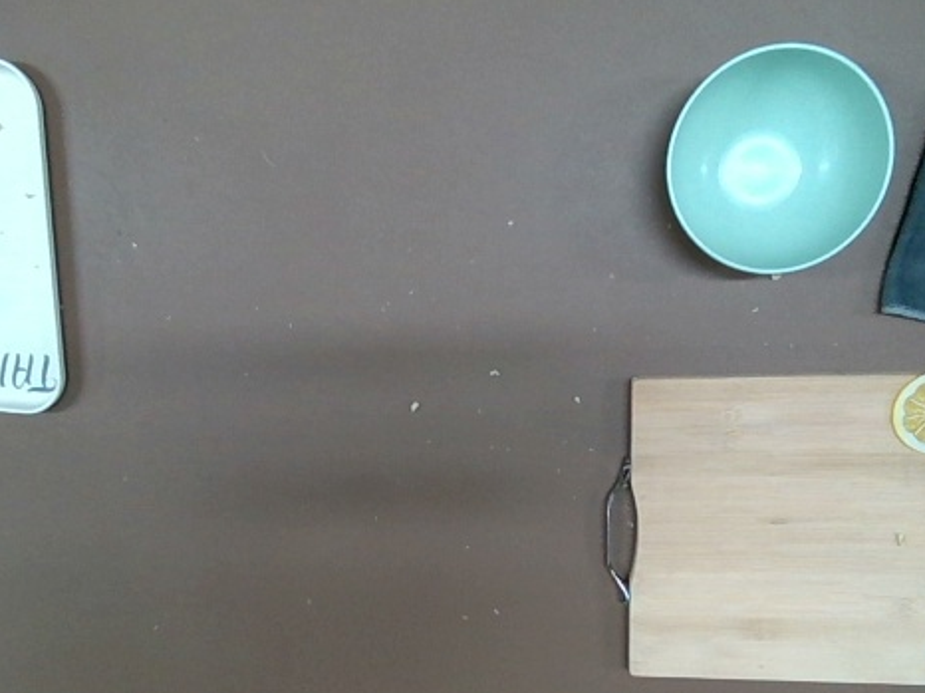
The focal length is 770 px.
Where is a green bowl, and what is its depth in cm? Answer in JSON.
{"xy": [783, 143], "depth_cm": 49.6}
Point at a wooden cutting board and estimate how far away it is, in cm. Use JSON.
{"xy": [804, 545], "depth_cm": 56.0}
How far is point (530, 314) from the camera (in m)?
0.557
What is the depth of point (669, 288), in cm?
54.1
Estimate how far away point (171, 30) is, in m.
0.542
